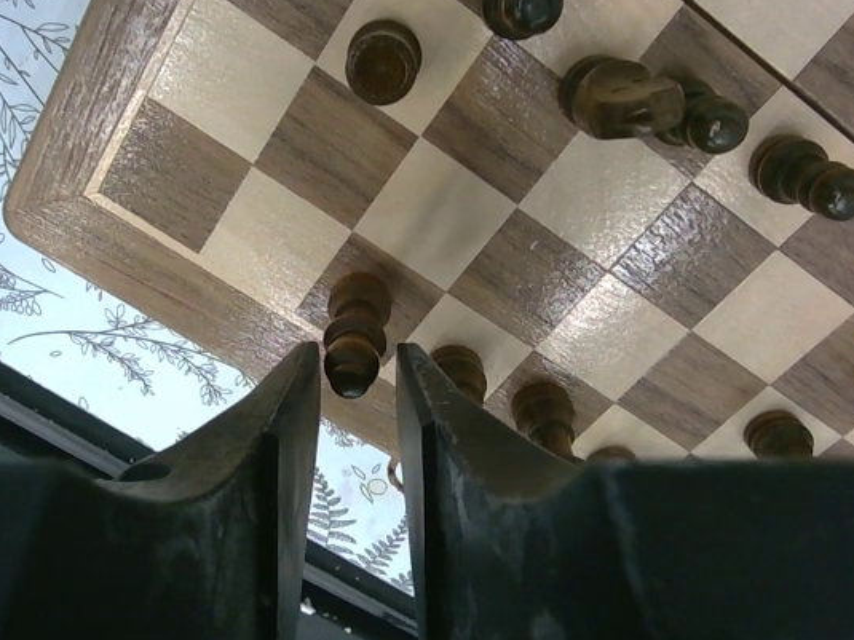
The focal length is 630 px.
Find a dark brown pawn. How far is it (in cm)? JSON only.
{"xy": [359, 297], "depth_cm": 16.4}
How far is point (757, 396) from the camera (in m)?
0.178
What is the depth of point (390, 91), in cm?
12.0
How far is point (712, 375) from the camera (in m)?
0.176
